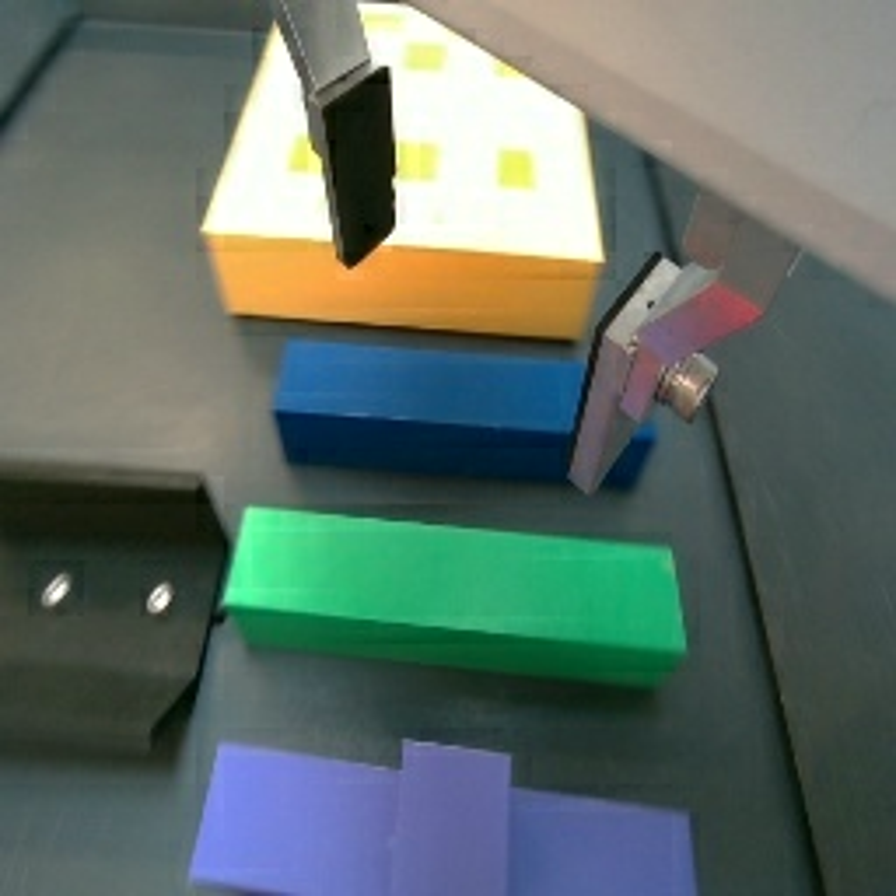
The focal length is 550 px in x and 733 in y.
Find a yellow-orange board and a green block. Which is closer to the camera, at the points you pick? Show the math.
Yellow-orange board: at (498, 225), depth: about 32.6 cm
Green block: at (323, 582), depth: about 23.9 cm
Comparison: 23.9 < 32.6
Answer: green block
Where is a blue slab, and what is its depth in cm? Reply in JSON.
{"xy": [334, 404], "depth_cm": 28.3}
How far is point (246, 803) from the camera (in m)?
0.17
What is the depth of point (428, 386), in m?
0.29
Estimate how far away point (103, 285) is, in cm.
36.7
